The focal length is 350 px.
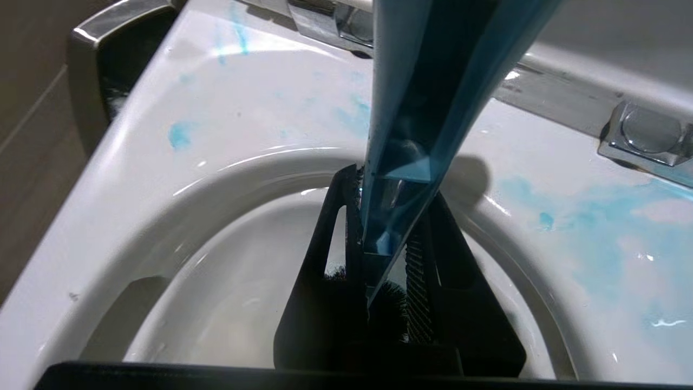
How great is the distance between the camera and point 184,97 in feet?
0.683

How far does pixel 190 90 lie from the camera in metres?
0.209

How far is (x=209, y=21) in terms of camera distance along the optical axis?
216mm

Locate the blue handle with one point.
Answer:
(417, 136)
